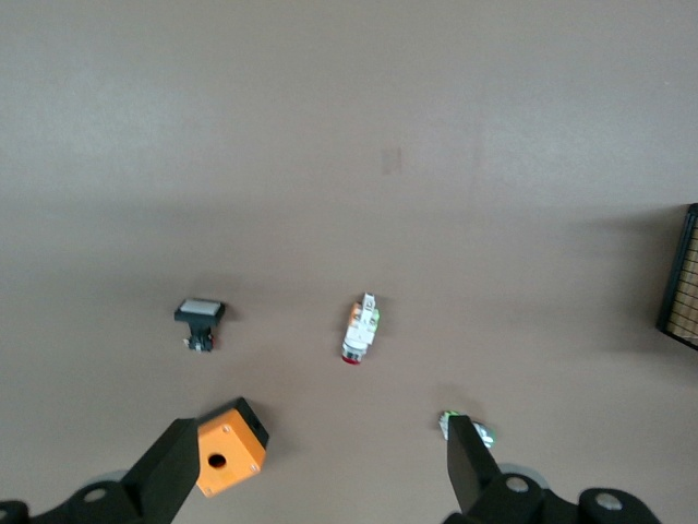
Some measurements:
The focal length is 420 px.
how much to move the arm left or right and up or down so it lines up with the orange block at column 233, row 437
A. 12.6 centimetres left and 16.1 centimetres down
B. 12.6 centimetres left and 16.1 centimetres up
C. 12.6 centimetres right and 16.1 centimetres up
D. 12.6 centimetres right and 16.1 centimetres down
A.
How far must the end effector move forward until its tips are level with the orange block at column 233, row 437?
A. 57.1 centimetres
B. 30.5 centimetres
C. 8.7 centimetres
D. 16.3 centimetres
B.
